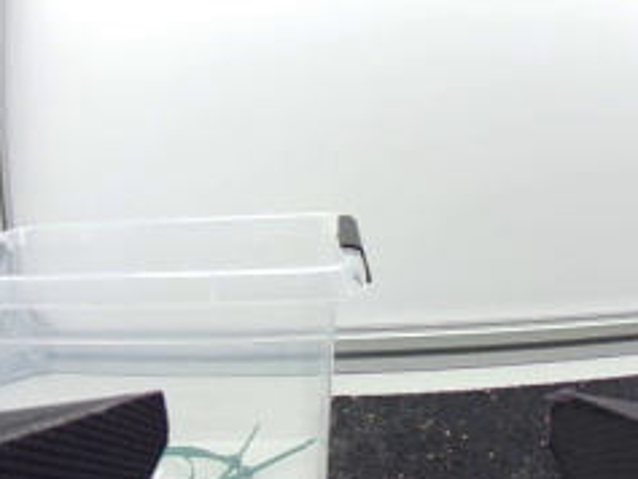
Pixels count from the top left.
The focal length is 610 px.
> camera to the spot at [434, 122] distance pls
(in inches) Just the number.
23.4
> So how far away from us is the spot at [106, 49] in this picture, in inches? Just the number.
23.1
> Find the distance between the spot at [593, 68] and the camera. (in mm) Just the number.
578
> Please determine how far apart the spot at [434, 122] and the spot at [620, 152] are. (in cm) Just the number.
20.8
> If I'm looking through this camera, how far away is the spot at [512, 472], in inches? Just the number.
14.8
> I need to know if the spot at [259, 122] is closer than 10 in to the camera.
no
